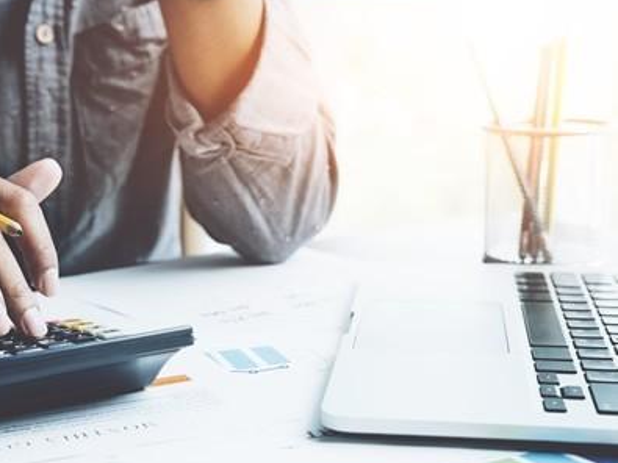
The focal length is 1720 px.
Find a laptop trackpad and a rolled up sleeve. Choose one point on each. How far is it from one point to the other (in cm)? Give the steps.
Laptop trackpad: pixel (432, 327), depth ≈ 102.2 cm
Rolled up sleeve: pixel (262, 150), depth ≈ 126.2 cm
Difference in the image plane ≈ 15.1 cm
Depth difference = 126.2 − 102.2 = 24.0 cm
Total distance = √(difference in the image plane² + depth difference²) = √(15.1² + 24.0²) = 28.4 cm
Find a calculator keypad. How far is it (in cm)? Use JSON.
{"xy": [5, 346], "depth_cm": 93.4}
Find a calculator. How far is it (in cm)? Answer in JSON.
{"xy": [41, 363], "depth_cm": 89.4}
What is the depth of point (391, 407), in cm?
88.4
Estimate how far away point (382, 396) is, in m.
0.897
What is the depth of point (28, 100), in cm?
132.2
